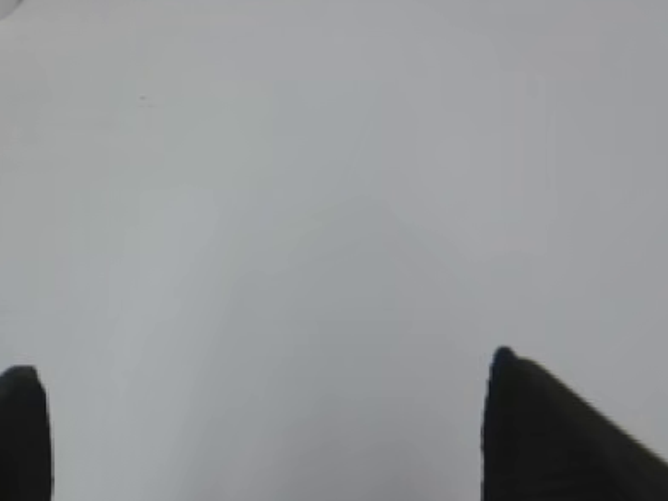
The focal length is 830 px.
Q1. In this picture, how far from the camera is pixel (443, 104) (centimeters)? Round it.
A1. 48

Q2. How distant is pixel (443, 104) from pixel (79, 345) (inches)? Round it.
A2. 10

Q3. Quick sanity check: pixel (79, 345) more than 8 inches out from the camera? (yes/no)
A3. yes

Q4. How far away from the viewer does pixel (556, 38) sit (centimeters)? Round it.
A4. 53

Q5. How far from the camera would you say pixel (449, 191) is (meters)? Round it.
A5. 0.44

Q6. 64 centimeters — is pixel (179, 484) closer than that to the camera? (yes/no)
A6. yes

